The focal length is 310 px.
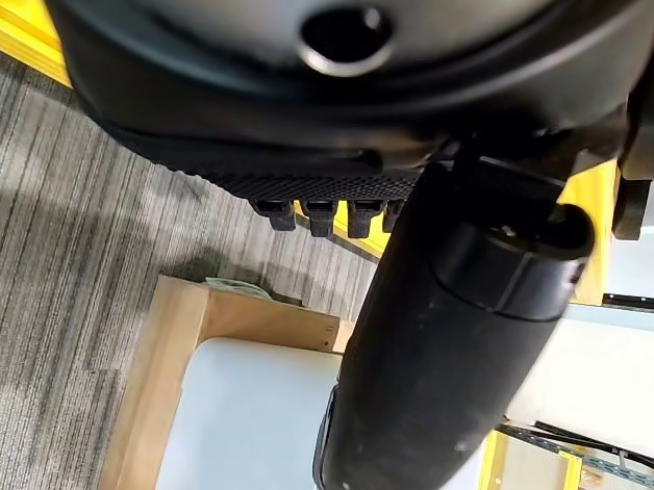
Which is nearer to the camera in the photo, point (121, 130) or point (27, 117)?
point (121, 130)

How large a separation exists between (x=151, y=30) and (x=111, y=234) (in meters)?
0.585

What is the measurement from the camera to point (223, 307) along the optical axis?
0.466 m

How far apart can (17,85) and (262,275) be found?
491 millimetres

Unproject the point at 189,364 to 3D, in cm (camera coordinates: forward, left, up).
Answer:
(45.7, 19.7, -17.2)

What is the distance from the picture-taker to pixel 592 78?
0.044 metres

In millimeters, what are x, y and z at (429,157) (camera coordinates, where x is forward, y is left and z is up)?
(60, -20, 17)

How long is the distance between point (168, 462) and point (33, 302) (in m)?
0.300

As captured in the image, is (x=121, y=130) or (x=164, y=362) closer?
(x=121, y=130)

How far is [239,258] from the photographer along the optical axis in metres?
0.690

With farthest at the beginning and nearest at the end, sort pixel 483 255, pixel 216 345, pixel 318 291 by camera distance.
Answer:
pixel 318 291, pixel 216 345, pixel 483 255

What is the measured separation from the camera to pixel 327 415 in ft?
0.290

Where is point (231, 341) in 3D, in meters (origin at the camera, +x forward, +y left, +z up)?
(0.417, 0.125, -0.128)

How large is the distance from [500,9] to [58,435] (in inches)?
27.96

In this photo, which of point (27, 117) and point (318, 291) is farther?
point (318, 291)

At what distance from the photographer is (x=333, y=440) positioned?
0.268 feet

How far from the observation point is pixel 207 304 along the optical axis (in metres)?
0.469

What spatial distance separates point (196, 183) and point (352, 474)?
2.028 feet

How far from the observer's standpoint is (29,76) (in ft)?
1.488

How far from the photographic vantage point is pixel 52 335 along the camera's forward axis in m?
0.487

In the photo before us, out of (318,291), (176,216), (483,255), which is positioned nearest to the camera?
(483,255)

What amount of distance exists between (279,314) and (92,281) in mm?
300

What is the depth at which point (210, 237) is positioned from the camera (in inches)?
25.30
